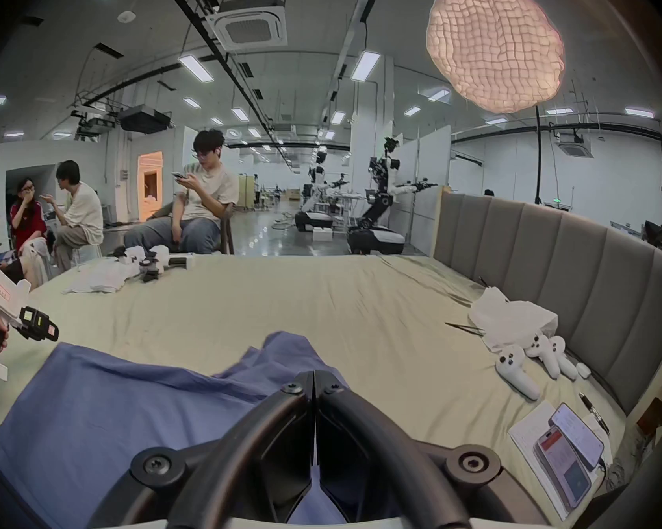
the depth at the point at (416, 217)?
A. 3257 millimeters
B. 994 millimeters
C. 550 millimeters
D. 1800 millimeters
A.
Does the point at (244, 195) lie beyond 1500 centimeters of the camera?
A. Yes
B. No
B.
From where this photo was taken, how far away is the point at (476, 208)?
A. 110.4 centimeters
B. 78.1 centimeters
B.
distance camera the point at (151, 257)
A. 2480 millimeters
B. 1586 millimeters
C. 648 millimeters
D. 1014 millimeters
C.
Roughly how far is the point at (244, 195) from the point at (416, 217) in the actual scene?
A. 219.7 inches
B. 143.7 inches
A.
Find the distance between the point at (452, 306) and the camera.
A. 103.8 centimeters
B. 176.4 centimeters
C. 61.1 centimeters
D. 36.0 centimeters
C.
